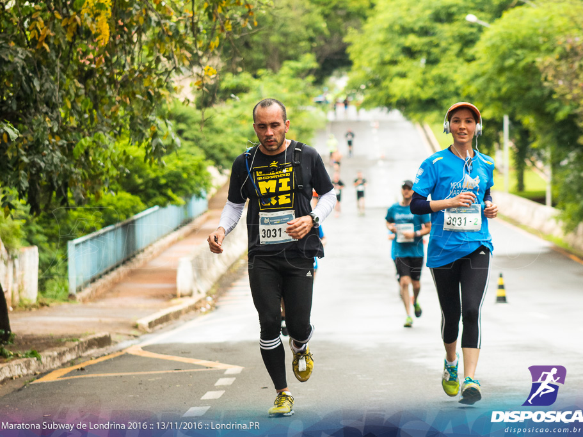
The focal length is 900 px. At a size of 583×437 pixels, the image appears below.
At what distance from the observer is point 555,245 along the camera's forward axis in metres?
26.3

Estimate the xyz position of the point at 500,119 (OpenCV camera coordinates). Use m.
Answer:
(9.04, -4.29, 38.99)

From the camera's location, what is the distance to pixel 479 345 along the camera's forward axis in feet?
20.2

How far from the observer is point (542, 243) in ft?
88.0

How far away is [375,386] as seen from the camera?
7.43 metres

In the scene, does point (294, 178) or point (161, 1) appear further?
point (161, 1)

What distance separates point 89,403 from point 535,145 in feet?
73.2

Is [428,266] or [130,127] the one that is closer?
[428,266]

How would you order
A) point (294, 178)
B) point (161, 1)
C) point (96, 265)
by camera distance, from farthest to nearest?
point (96, 265) → point (161, 1) → point (294, 178)

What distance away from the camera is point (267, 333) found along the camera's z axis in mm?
5859

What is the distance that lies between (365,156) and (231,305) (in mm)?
38024

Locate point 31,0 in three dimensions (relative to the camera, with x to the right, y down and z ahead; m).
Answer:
(-2.64, -2.21, 9.13)

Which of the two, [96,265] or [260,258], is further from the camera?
[96,265]

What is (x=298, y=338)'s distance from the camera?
5.95 m

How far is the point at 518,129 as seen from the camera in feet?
130

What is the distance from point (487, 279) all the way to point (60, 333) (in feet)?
24.6

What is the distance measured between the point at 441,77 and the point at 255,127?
39.4 metres

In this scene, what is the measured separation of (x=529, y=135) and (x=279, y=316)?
36307 mm

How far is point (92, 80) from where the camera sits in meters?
10.4

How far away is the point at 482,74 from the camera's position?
86.1 feet

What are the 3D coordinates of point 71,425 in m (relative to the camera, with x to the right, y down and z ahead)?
(-1.45, 1.37, 5.95)

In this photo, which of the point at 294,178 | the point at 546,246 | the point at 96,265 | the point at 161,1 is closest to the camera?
the point at 294,178

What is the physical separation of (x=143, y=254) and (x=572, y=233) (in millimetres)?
12515
